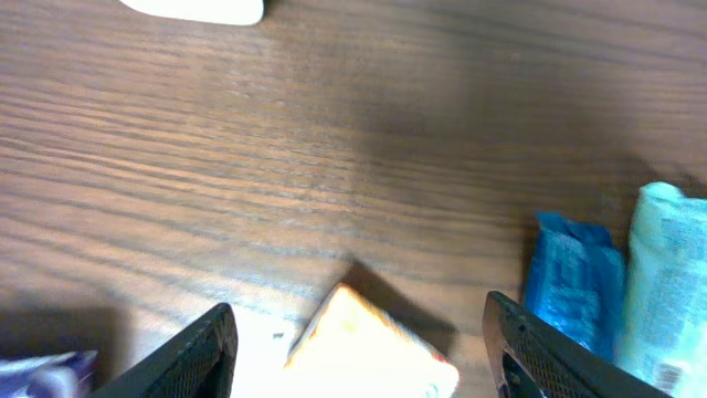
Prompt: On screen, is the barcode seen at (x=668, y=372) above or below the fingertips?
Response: Below.

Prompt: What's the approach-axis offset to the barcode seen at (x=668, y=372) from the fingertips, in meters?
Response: 0.054 meters.

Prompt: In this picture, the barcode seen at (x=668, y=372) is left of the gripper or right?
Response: Right.

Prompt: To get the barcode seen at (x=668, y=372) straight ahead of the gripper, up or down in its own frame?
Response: Down.

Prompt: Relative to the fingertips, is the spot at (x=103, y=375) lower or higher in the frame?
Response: Lower.

